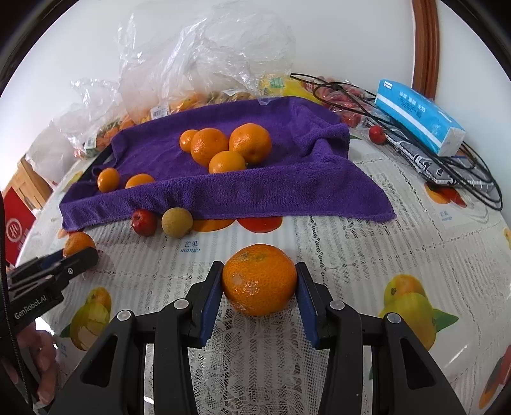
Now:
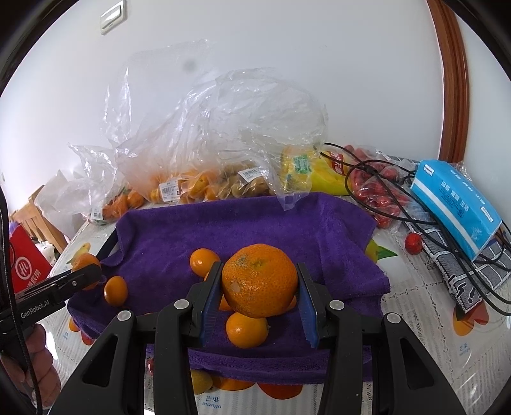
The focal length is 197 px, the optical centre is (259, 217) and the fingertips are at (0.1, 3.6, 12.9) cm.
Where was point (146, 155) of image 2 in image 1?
[143, 78]
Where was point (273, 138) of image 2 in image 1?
[252, 59]
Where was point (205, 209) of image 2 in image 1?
[193, 114]
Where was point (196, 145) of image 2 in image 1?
[187, 68]
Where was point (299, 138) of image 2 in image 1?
[272, 56]
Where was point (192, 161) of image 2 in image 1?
[182, 85]
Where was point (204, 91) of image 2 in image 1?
[197, 24]
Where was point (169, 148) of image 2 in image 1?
[163, 72]
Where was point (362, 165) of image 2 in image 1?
[329, 84]
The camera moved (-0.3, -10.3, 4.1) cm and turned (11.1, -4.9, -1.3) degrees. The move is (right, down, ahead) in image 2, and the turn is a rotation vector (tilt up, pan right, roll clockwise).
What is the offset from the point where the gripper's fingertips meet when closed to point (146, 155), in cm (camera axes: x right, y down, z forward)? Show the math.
Match in image 1: (143, 78)
Lens distortion: too large to triangulate
Depth by eye ≈ 25.8 cm
Right of the camera ≈ -17.6 cm
Down from the camera ≈ -9.6 cm
From the fingertips = (right, down, depth) - fingertips = (-17.6, -9.6, 25.8) - (0.1, 3.6, 12.9) = (-17.7, -13.2, 12.9) cm
Would closing now pinch that exact spot? no
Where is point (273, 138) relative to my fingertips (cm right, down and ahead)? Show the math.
Match in image 1: (252, 59)
Lens distortion: too large to triangulate
Depth by eye ≈ 25.4 cm
Right of the camera ≈ 1.9 cm
Down from the camera ≈ -10.8 cm
From the fingertips = (right, down, depth) - fingertips = (1.9, -10.8, 25.4) - (0.1, 3.6, 12.9) = (1.8, -14.4, 12.5) cm
Would closing now pinch that exact spot? no
